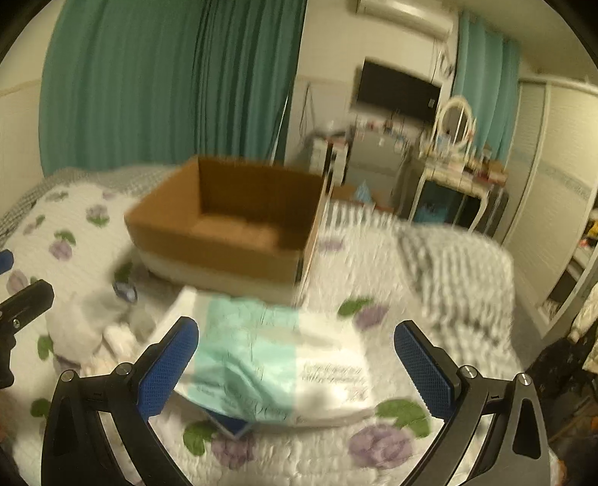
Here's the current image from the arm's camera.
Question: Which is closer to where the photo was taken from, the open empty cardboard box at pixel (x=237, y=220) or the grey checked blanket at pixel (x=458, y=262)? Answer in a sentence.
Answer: In the comparison between the open empty cardboard box at pixel (x=237, y=220) and the grey checked blanket at pixel (x=458, y=262), the closer to the camera is the grey checked blanket.

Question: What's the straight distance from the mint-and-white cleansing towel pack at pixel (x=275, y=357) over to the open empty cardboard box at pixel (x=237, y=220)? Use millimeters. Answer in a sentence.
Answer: The straight-line distance between the mint-and-white cleansing towel pack at pixel (x=275, y=357) and the open empty cardboard box at pixel (x=237, y=220) is 306 mm.

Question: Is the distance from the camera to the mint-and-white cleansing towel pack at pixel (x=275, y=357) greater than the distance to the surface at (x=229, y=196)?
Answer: no

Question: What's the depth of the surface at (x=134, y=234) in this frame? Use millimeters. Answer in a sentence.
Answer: The depth of the surface at (x=134, y=234) is 230 mm.

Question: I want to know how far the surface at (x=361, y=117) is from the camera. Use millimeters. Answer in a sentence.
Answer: From where the picture was taken, the surface at (x=361, y=117) is about 1815 mm away.

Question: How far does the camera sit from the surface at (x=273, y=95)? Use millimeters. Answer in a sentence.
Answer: The estimated depth of the surface at (x=273, y=95) from the camera is 1849 mm.

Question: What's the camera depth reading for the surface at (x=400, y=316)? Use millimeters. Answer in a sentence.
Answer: From the viewpoint of this photo, the surface at (x=400, y=316) is 238 mm away.

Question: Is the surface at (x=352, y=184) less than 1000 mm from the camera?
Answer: no

